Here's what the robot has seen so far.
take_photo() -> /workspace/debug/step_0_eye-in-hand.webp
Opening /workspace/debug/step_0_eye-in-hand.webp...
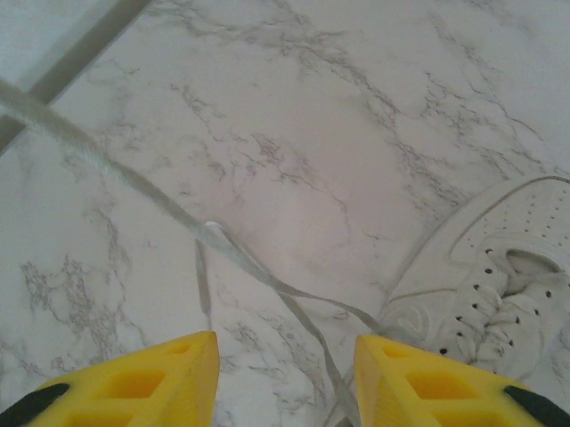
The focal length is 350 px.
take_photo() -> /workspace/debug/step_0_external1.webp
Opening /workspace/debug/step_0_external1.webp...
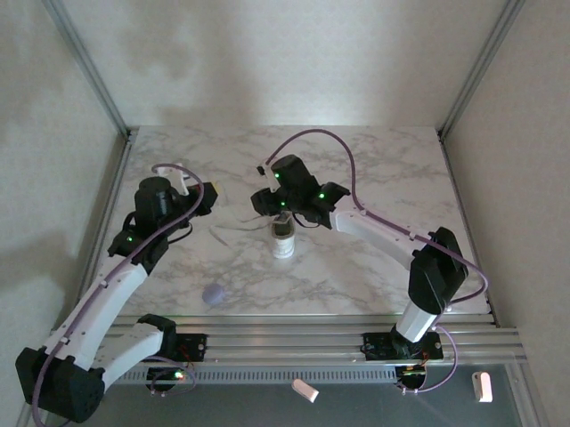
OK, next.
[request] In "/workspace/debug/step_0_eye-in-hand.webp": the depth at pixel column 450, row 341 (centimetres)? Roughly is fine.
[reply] Approximately 18 cm.
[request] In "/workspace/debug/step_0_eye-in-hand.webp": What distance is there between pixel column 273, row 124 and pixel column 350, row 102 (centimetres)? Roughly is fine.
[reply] Approximately 8 cm.
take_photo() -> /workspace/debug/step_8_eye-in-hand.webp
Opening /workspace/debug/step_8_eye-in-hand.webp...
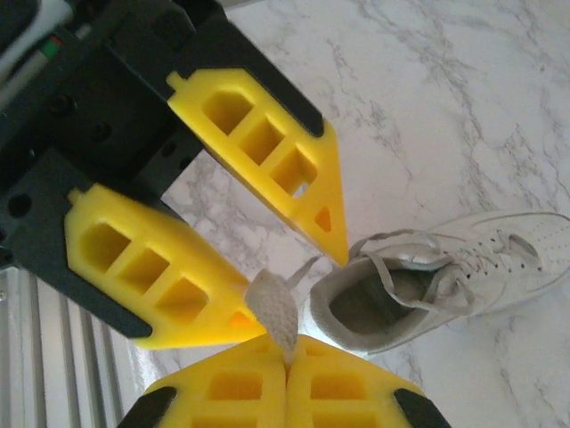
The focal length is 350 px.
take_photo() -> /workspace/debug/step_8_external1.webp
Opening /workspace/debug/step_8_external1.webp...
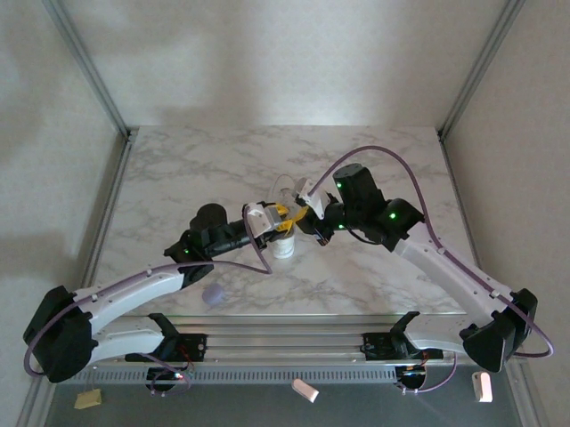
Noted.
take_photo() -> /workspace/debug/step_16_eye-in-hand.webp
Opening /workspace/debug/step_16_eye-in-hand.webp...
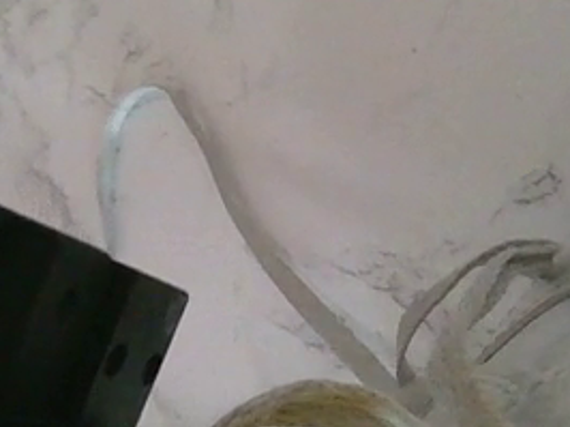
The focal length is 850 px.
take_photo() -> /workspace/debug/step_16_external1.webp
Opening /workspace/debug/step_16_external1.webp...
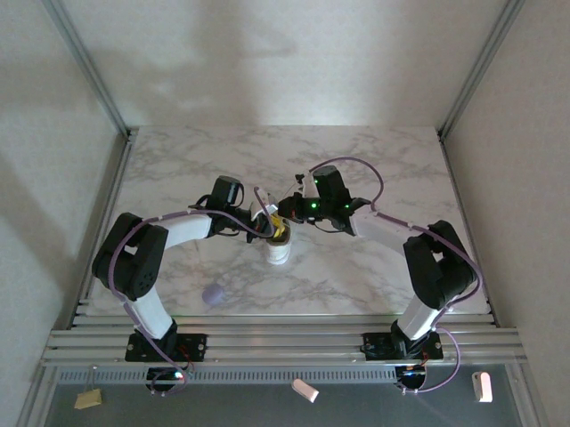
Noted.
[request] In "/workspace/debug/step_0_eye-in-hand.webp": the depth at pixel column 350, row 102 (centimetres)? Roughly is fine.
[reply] Approximately 35 cm.
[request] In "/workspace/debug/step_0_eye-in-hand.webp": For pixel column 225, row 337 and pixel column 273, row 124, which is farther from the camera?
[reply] Pixel column 273, row 124.
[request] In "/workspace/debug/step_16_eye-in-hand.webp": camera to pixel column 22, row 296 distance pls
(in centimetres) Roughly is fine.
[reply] Approximately 14 cm.
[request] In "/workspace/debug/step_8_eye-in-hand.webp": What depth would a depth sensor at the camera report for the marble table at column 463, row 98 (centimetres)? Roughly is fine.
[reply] Approximately 47 cm.
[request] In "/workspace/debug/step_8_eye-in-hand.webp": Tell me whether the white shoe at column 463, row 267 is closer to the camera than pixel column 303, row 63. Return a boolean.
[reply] True
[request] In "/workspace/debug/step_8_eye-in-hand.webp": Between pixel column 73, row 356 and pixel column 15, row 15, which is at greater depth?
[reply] Pixel column 73, row 356.
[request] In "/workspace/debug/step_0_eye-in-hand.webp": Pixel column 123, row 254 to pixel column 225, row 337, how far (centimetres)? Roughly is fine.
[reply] Approximately 14 cm.
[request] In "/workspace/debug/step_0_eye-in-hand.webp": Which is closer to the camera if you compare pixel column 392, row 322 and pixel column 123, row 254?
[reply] Pixel column 392, row 322.
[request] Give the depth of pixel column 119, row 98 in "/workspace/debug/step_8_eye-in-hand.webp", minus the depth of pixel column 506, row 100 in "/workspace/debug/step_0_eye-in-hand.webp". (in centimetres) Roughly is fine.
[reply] -22 cm.
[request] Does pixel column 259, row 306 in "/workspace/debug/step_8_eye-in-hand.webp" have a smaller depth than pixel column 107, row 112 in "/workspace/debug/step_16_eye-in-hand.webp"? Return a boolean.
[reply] True
